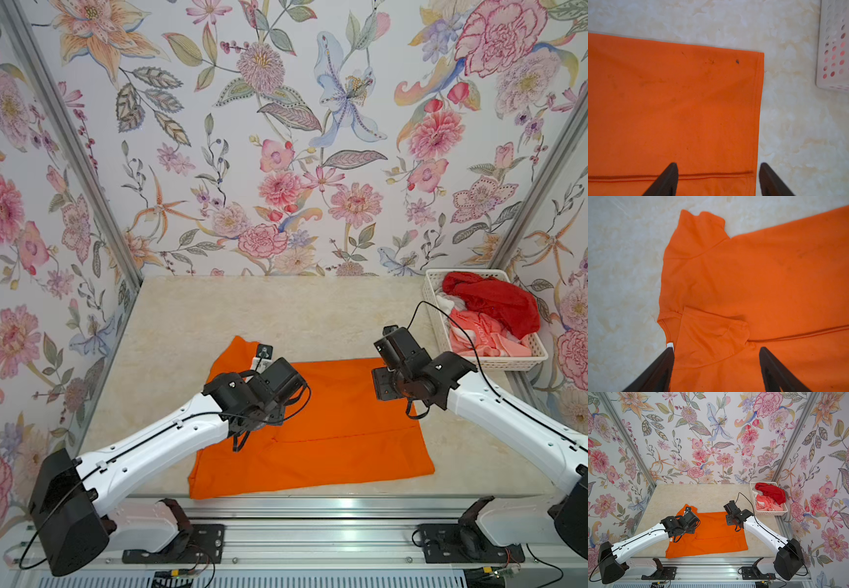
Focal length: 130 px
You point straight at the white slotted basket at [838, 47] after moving 0.203m to the right and 0.063m up.
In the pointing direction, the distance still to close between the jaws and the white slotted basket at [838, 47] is 0.174m.
